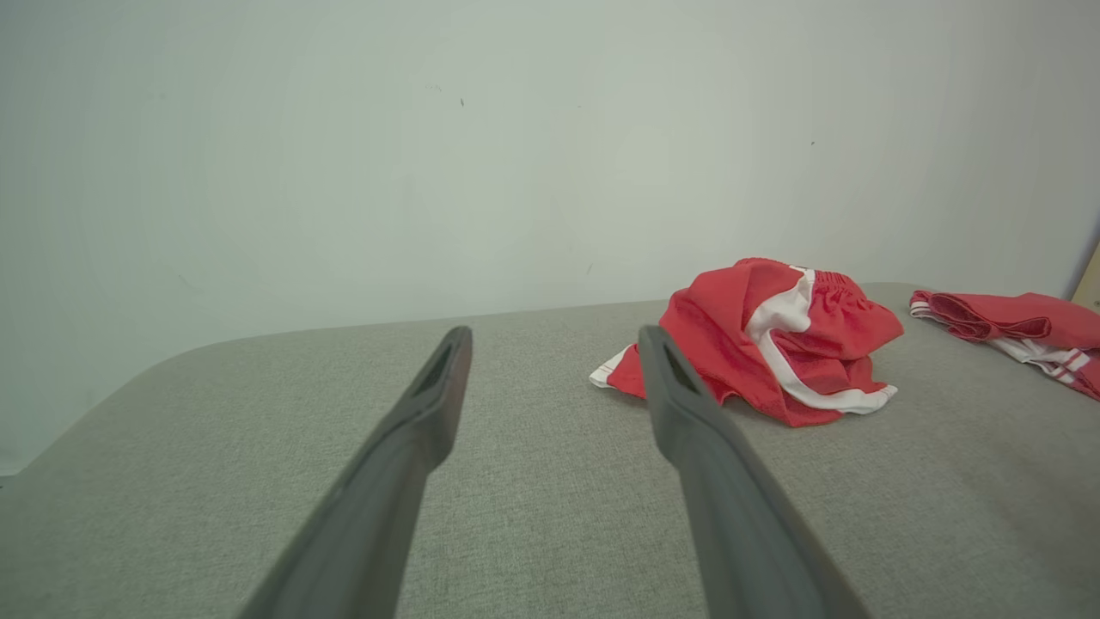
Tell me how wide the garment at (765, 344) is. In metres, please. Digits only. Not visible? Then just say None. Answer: 0.156
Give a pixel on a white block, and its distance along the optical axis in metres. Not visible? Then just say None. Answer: None
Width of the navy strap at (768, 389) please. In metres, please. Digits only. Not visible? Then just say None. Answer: None
